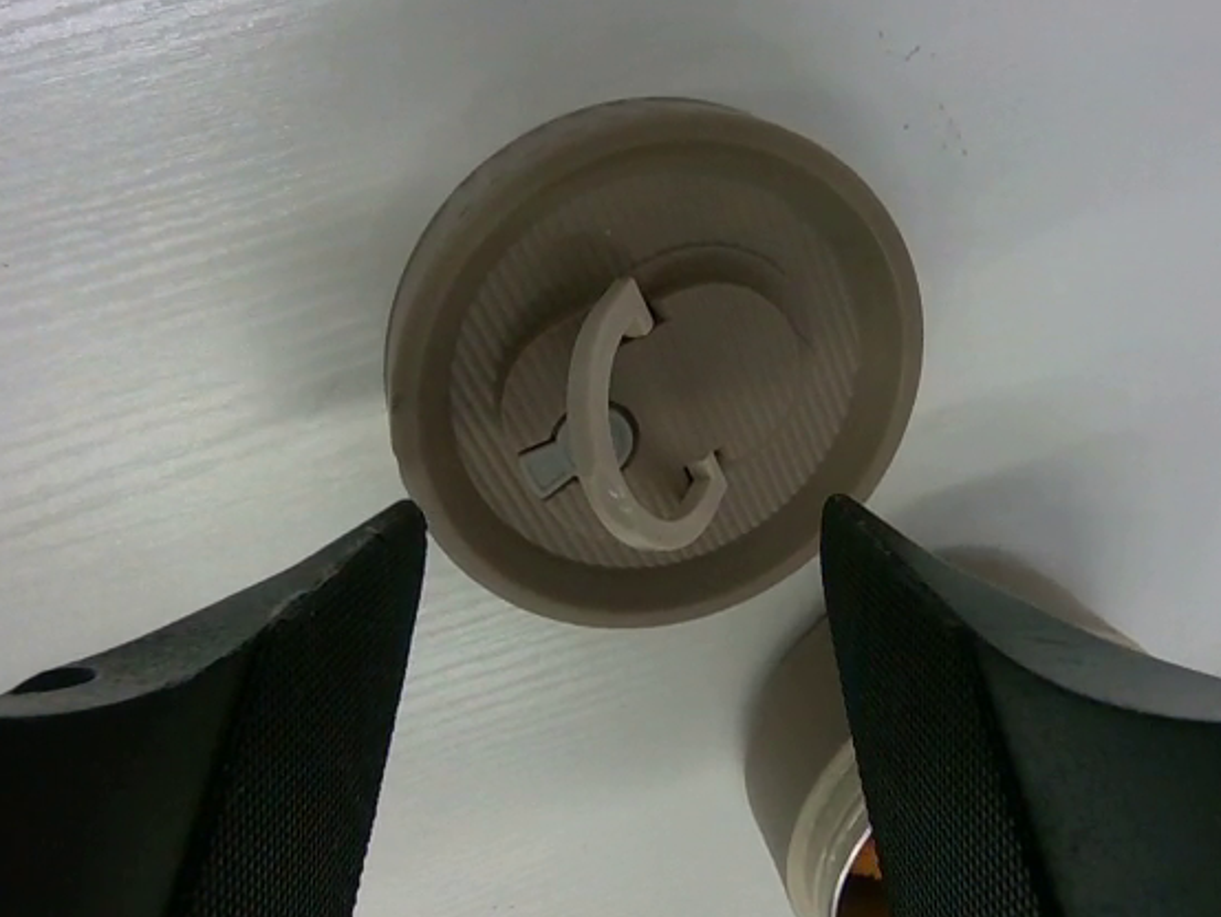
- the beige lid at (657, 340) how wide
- 11.4 centimeters
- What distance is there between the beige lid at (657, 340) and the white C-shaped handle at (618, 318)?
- 1.4 centimeters
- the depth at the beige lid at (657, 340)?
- 17.5 centimeters
